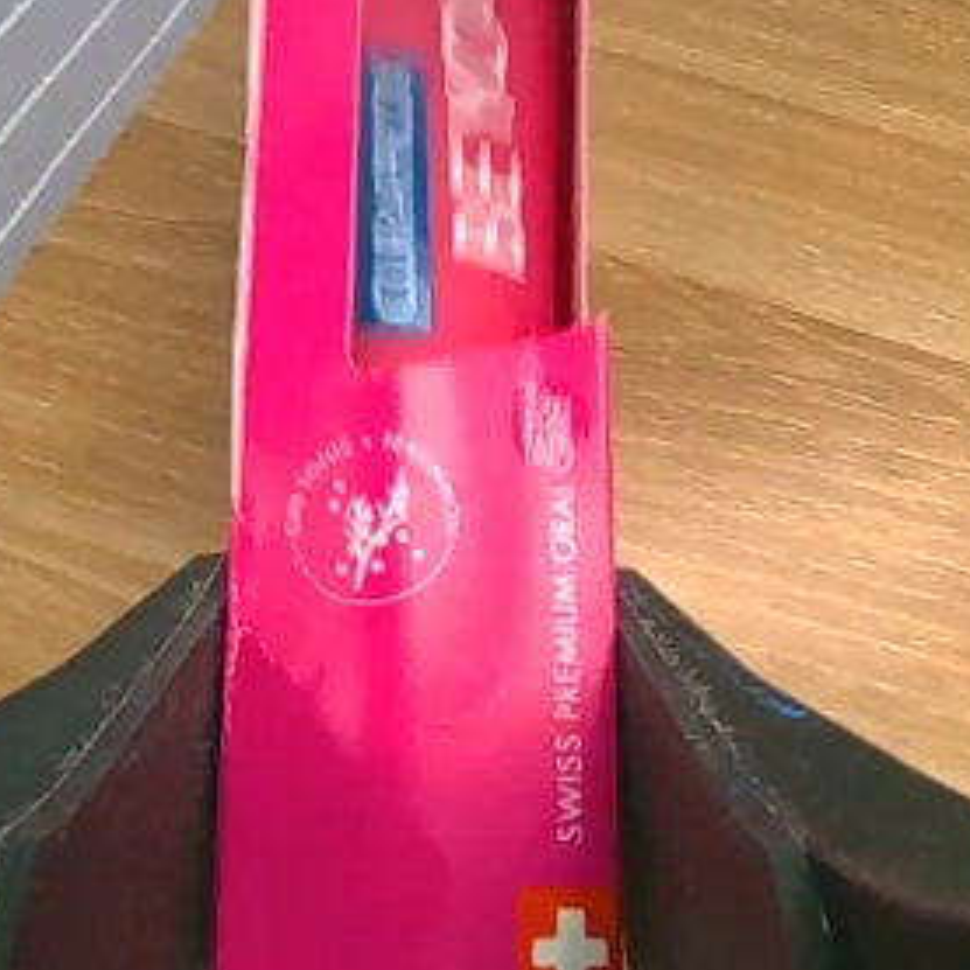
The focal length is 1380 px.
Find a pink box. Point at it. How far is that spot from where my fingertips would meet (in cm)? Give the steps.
Where the fingertips would meet: pixel (415, 589), depth ≈ 14.9 cm
Pink box: pixel (421, 733), depth ≈ 11.9 cm
Forward = object depth - fingertip depth = 11.9 - 14.9 = -3.0 cm
Right of the fingertips ≈ 0.1 cm
Down from the fingertips ≈ 0.9 cm
Straight-line distance = √(forward² + right² + down²) = √((-3.0)² + 0.1² + 0.9²) = 3.1 cm
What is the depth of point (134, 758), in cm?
9.6
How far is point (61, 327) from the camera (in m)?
0.195
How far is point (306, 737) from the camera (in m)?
0.119
